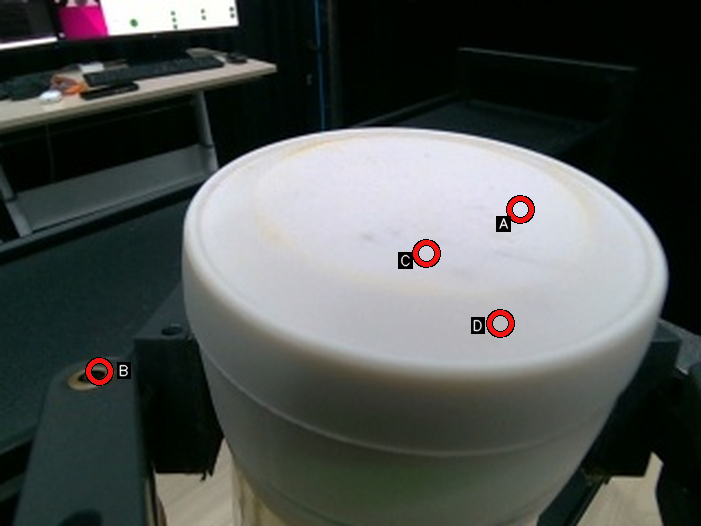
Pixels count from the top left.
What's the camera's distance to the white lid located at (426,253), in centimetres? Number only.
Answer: 6.3
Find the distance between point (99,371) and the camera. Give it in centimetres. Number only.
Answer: 7.1
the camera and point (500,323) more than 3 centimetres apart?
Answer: yes
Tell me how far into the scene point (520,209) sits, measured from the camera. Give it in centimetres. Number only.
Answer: 7.3
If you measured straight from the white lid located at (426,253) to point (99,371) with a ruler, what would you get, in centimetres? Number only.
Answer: 5.2
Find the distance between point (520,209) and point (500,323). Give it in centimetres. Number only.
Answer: 2.5
